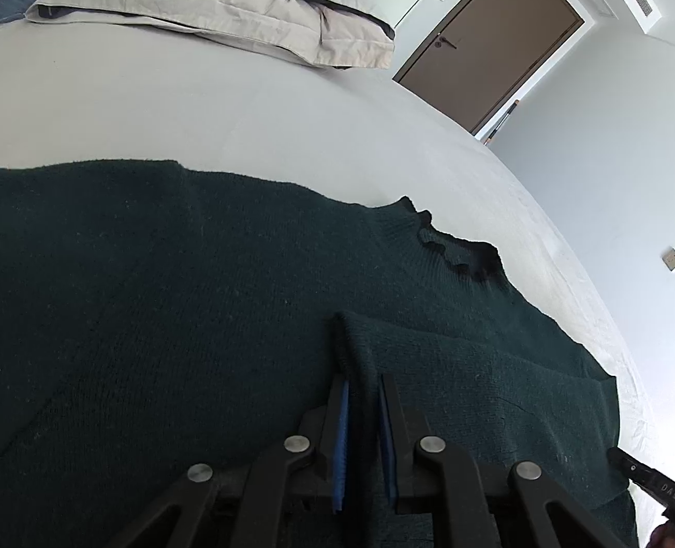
depth at the surface at (594, 215) - 51.5 in
the surface at (603, 435) vs the surface at (492, 134) closest - the surface at (603, 435)
deeper of the surface at (620, 193) and the surface at (231, 229) - the surface at (620, 193)
nearest pick (the surface at (362, 247), the surface at (157, 307)) - the surface at (157, 307)
